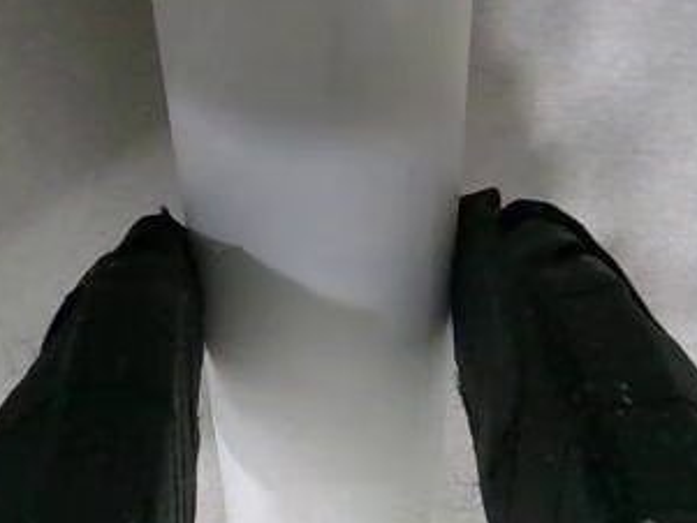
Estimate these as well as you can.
[request] Estimate the true distance between point <241, 121> and point <28, 19>. Reply in plain English.
[reply] From point <241, 121> to point <28, 19> it is 3.2 centimeters.
[request] distance from camera to point <651, 255>? Reply in plain English.
[reply] The camera is separated from point <651, 255> by 11.9 centimeters.
[request] What's the spatial distance between point <637, 403> and point <216, 52>? Reply in plain English.
[reply] The direct distance between point <637, 403> and point <216, 52> works out to 4.1 centimeters.
[request] Distance of point <28, 19> from the lens? Reply in plain English.
[reply] From where the picture was taken, point <28, 19> is about 9.4 centimeters away.
[request] I'd like to know which is nearer the camera: point <420, 362> or point <216, 52>. Reply in plain English.
[reply] The nearer to the camera, of point <420, 362> and point <216, 52>, is point <216, 52>.
[request] At what distance from the camera does point <637, 403> appear? Reply in plain English.
[reply] The range from the camera to point <637, 403> is 7.0 centimeters.
